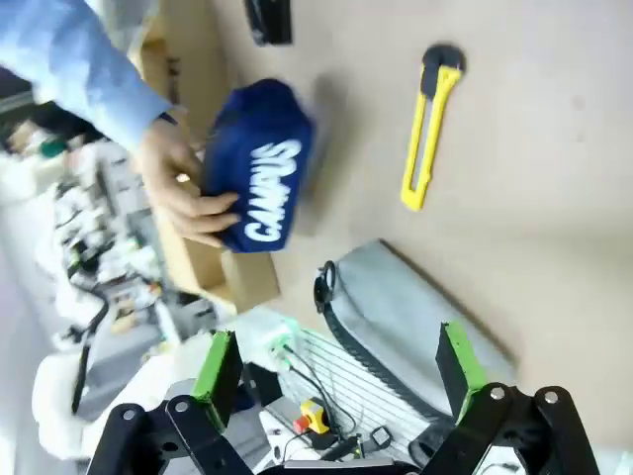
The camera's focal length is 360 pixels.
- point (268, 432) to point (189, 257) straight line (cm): 75.1
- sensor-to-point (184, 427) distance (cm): 8.5
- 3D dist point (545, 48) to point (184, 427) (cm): 28.2
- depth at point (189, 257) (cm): 67.9
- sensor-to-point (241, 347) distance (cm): 87.7
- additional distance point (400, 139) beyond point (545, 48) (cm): 12.8
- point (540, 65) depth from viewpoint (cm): 19.2
